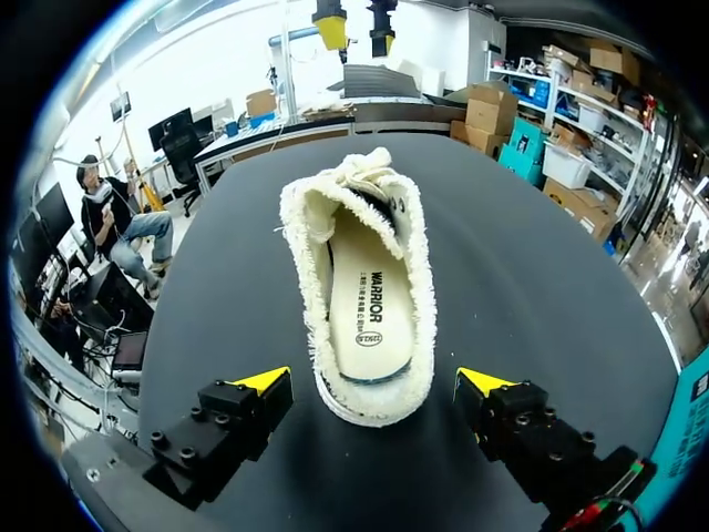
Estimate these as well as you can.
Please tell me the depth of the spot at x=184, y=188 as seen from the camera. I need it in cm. 215.5 cm
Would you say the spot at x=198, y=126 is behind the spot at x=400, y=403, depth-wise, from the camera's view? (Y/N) Y
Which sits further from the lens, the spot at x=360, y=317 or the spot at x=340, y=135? the spot at x=340, y=135
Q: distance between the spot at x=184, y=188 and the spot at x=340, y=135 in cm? 250.7 cm
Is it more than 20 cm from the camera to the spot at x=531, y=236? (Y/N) Y
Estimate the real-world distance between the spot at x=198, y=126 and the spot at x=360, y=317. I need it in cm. 326.8 cm
